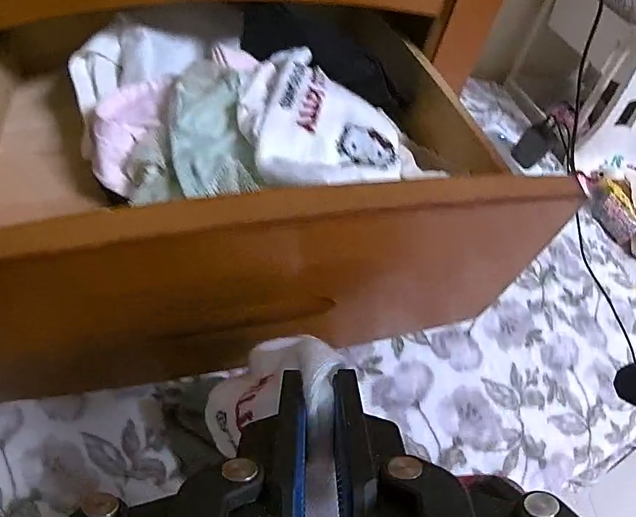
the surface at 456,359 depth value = 45 cm
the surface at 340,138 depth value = 24 cm
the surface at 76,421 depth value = 34 cm
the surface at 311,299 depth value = 22 cm
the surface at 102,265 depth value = 15 cm
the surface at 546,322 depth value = 50 cm
